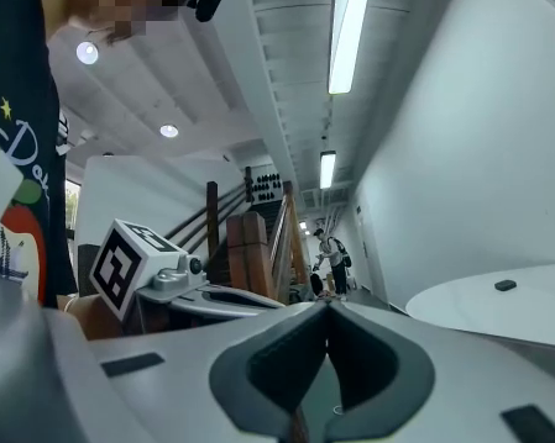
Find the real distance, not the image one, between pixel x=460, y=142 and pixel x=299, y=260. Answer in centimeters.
250.1
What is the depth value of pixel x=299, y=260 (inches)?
111.7
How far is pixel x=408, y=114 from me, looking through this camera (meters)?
1.142
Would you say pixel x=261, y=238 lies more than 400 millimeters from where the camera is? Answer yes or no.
Yes
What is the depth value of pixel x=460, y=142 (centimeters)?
67.9
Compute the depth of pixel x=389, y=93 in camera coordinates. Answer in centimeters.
133.9
